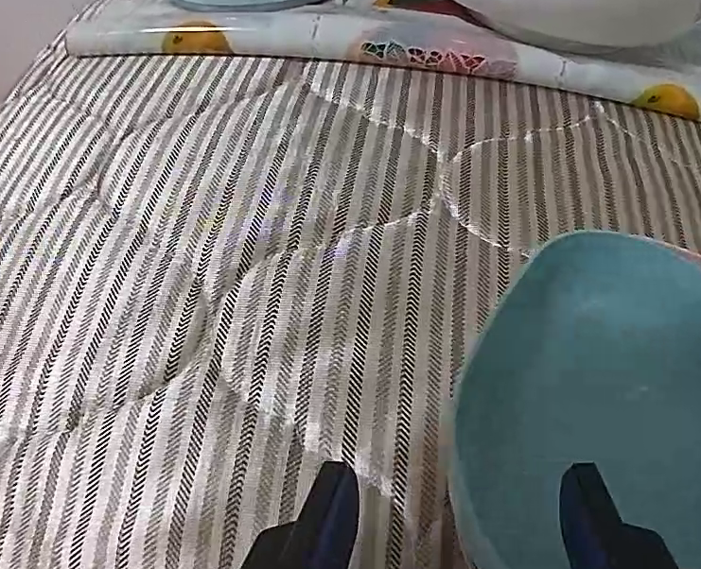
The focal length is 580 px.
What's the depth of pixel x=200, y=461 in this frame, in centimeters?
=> About 17.0cm
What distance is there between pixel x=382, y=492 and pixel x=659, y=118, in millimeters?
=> About 241mm
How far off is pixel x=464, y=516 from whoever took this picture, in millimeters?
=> About 126mm
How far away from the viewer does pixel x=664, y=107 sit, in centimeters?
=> About 26.4cm
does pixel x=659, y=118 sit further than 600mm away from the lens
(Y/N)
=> N
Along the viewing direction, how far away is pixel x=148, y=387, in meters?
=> About 0.185m
